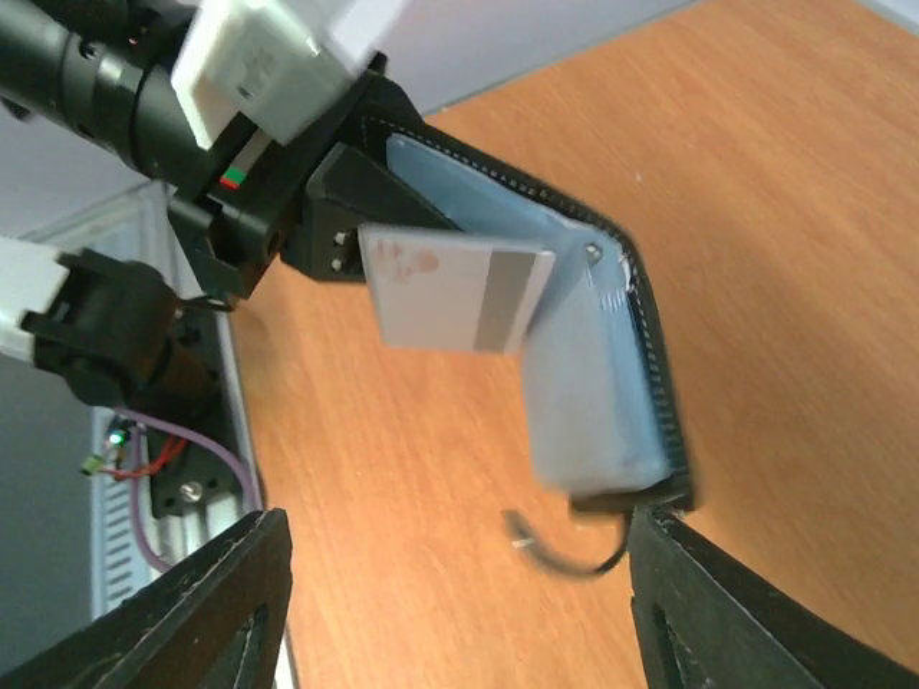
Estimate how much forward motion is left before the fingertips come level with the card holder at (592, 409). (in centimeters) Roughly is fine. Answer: about 6 centimeters
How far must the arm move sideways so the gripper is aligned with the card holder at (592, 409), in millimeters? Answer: 37 millimeters to the right
